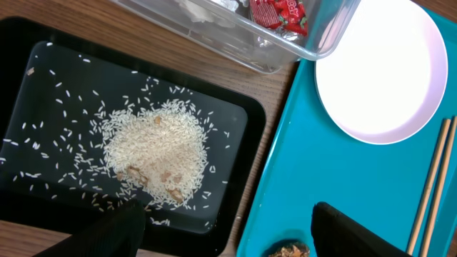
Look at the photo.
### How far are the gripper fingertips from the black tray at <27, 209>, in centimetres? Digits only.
25.8

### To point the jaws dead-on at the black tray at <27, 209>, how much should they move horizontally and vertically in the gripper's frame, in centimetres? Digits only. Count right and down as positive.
-20.9, 10.8

